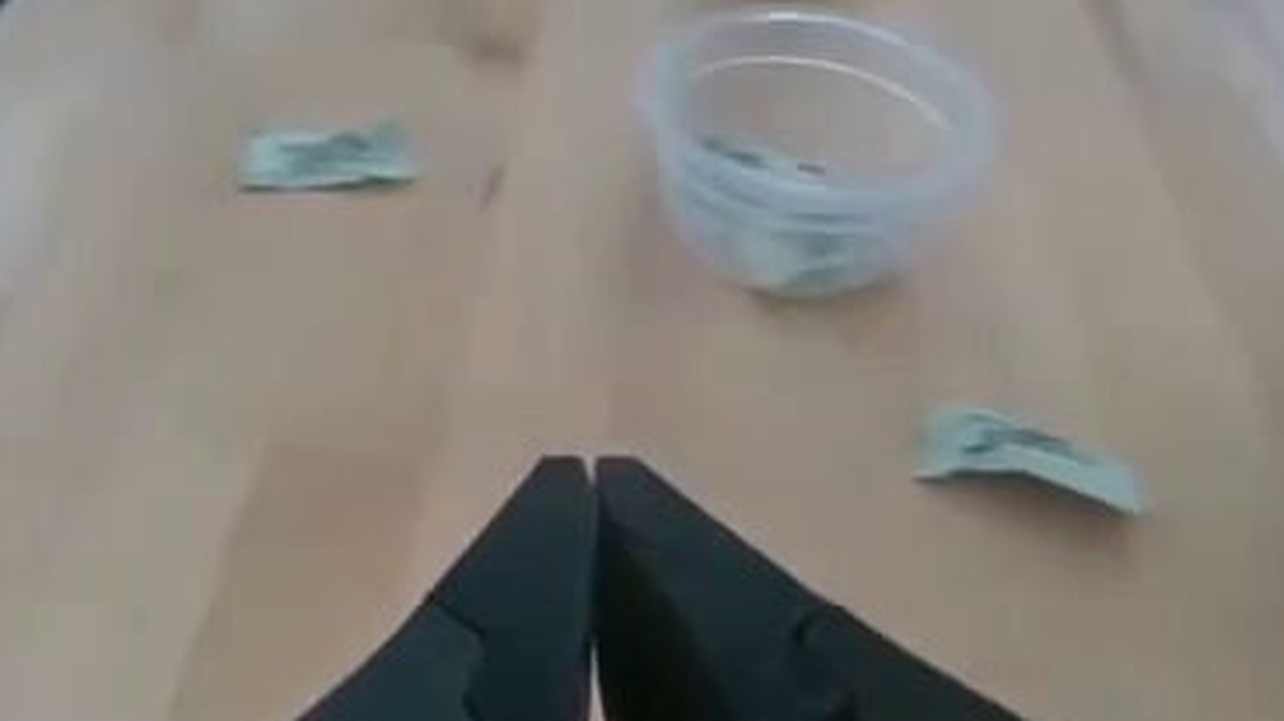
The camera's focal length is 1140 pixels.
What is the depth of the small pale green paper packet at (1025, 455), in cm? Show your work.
Actual size ~ 5.4 cm
Edges: (924, 439), (1134, 474)
Size in pixels = sqrt((1134 - 924)**2 + (474 - 439)**2) = 213 px
Depth = focal length * actual size / size in pixels = 1140 * 5.4 / 213 = 28.9 cm
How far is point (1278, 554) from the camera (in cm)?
29.1
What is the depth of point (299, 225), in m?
0.38
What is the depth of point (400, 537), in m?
0.29
